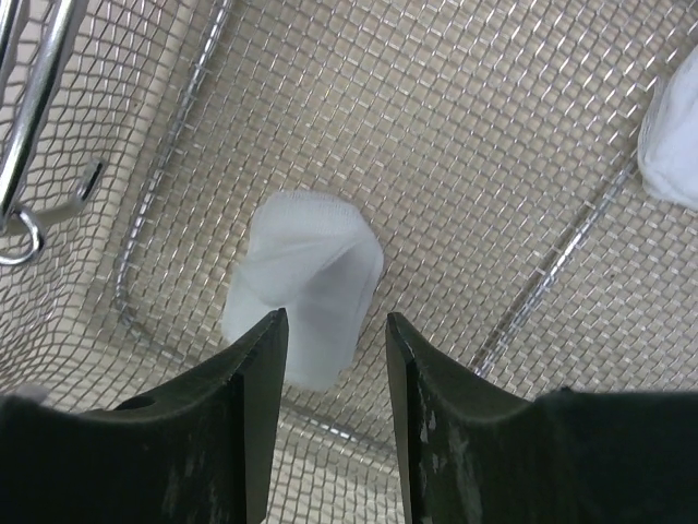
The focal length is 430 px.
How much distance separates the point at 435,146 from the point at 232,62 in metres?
0.077

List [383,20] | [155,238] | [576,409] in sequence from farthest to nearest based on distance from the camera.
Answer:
[155,238], [383,20], [576,409]

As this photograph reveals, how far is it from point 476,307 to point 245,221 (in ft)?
0.323

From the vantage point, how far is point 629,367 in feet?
0.605

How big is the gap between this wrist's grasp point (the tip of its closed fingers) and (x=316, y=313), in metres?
0.012

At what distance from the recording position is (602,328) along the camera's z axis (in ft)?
0.585

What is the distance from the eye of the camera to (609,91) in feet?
0.489

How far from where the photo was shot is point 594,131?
0.502ft

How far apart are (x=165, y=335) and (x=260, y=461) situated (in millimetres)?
94

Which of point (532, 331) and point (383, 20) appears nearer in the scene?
point (383, 20)

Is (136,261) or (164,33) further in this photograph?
(136,261)

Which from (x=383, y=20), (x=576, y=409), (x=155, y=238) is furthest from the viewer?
(x=155, y=238)

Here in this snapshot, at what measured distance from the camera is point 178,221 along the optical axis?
164 millimetres

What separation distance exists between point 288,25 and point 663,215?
15.6cm

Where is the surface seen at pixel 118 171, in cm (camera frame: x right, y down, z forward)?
(-8.7, -3.5, 15.8)

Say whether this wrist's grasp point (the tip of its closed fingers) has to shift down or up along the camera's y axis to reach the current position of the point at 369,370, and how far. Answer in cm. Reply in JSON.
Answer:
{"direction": "down", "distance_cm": 2.6}

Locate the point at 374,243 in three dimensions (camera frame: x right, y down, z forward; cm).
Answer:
(0.8, -0.8, 15.9)

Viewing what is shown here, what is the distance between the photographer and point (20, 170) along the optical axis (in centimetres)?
9.5

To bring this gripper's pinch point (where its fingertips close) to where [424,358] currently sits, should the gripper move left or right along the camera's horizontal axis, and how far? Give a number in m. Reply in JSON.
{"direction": "right", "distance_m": 0.022}

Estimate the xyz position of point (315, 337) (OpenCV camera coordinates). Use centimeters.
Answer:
(-1.4, 2.8, 16.2)

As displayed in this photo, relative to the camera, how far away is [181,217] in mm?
164

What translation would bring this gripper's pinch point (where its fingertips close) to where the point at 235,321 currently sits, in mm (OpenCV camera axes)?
(-39, 2, 14)

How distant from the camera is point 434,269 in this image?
0.170 metres

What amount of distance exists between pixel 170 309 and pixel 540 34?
172 mm

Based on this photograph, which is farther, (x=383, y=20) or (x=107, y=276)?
(x=107, y=276)

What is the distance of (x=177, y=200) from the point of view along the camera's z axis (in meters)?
0.162

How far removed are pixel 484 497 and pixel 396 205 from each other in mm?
123
